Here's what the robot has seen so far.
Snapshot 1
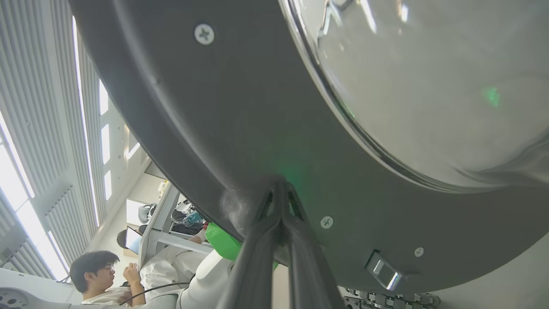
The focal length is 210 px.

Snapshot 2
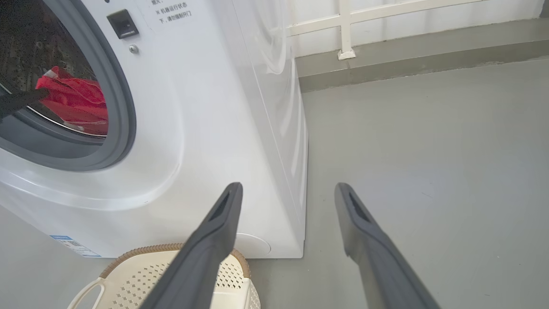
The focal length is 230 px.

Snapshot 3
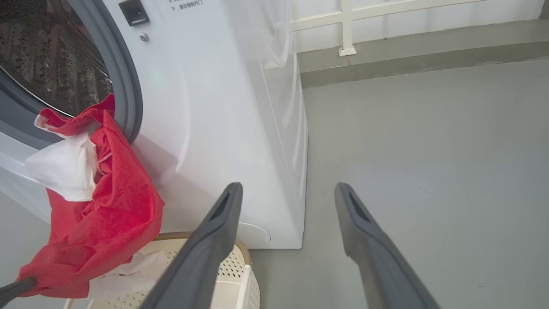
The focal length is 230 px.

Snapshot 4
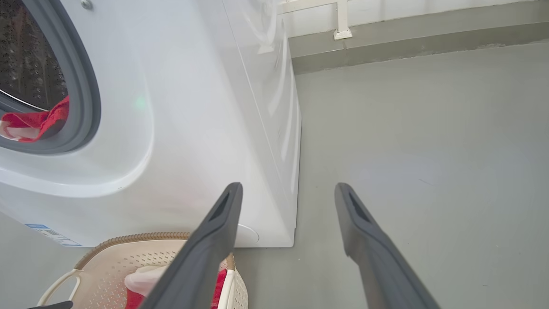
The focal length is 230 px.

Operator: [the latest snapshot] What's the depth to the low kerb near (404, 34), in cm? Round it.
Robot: The distance between the lens and the low kerb near (404, 34) is 75 cm.
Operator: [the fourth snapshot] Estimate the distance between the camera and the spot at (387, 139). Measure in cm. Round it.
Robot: In camera coordinates, the spot at (387, 139) has a depth of 55 cm.
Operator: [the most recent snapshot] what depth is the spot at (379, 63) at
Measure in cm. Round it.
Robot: The camera's distance to the spot at (379, 63) comes out to 80 cm.
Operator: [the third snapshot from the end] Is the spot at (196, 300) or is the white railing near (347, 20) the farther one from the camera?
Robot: Depth comparison of the spot at (196, 300) and the white railing near (347, 20): the farther is the white railing near (347, 20).
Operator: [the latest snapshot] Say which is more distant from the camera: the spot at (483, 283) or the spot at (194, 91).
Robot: Looking at the spot at (483, 283) and the spot at (194, 91), the one further back is the spot at (483, 283).
